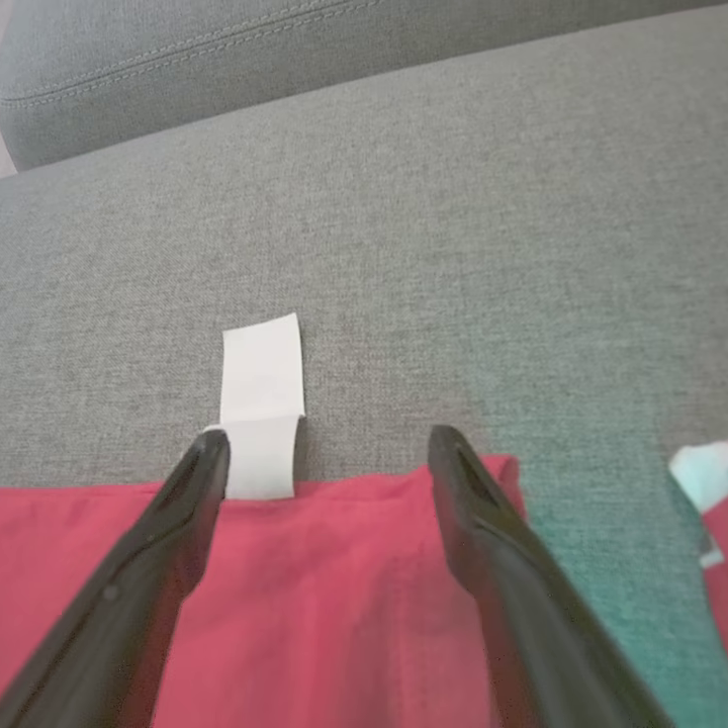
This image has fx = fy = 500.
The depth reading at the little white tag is 0.142 metres.
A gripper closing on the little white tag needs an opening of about 0.025 metres.
